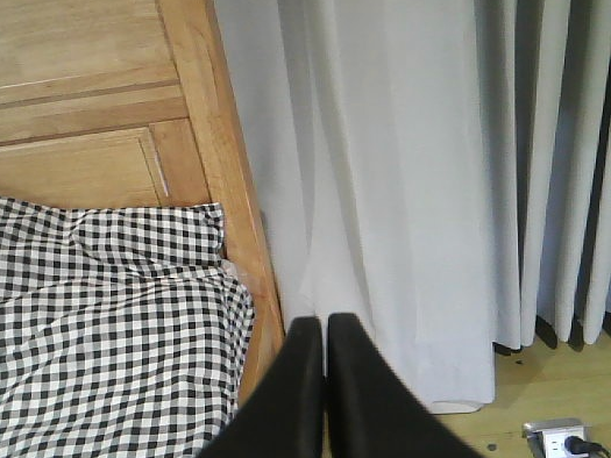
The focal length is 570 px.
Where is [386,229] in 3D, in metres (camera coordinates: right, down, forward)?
(0.144, 0.001, 1.015)

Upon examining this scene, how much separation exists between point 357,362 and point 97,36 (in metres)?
0.834

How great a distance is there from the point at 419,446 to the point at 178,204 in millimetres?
909

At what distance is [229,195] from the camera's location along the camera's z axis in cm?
92.6

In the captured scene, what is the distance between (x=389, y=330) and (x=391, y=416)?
1025 mm

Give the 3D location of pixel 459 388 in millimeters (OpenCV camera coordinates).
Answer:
(309, 321, 1174)

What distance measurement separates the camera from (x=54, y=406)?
0.714 meters

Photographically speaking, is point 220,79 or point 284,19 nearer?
point 220,79

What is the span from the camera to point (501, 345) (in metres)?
1.383

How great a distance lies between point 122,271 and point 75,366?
0.566ft

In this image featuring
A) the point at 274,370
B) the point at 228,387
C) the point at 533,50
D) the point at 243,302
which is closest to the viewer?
the point at 274,370

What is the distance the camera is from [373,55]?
90.7 cm

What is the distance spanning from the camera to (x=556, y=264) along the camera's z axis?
1.255 metres

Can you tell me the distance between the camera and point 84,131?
34.98 inches

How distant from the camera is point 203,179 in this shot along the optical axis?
3.033ft

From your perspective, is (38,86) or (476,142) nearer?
(38,86)

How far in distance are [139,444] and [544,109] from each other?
85.3 centimetres

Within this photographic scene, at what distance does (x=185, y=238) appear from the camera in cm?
92.4

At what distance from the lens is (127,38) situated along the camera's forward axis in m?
0.818

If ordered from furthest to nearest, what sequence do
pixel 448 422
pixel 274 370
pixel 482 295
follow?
pixel 448 422 → pixel 482 295 → pixel 274 370

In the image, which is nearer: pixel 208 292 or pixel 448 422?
pixel 208 292

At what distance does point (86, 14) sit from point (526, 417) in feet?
3.622

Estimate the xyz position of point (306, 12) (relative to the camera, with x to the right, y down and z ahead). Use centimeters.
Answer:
(0.2, -33.7, 89.1)
